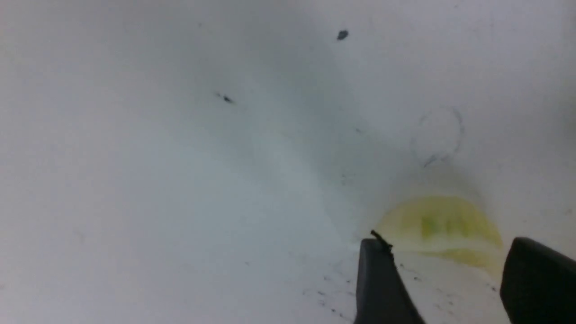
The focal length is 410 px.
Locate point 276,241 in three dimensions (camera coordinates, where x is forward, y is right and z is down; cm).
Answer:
(15.5, -0.5, 2.9)

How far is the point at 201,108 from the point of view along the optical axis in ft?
0.48

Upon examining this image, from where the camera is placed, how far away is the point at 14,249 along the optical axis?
0.14m

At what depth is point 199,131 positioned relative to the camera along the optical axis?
146mm

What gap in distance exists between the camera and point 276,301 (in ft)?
0.52

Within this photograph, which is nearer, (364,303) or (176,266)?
(364,303)

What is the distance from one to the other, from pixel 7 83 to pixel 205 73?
6.5 cm

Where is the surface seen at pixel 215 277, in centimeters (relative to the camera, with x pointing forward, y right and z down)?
(15.3, -2.8, 4.2)

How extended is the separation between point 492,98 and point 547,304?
8.7 centimetres

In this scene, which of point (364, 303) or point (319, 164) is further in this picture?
point (319, 164)

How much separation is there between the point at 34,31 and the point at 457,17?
0.15m

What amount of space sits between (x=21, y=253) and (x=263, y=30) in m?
0.12

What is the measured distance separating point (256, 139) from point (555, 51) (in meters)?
0.12

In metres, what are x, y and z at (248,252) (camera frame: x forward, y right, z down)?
(0.154, -0.016, 0.032)

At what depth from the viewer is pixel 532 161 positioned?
0.17 metres

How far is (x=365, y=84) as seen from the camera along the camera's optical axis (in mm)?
152

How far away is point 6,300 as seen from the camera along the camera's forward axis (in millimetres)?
144

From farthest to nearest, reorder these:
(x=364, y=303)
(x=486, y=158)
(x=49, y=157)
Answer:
(x=486, y=158) > (x=49, y=157) > (x=364, y=303)

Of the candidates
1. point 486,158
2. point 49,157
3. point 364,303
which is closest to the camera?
point 364,303

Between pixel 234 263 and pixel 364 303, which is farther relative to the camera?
pixel 234 263

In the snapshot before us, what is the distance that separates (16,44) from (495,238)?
0.624ft

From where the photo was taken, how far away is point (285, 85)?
0.488 ft

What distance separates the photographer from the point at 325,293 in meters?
0.16
